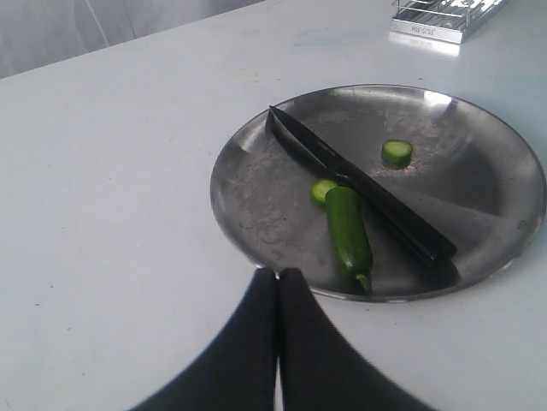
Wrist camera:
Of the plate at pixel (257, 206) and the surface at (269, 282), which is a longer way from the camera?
That would be the plate at pixel (257, 206).

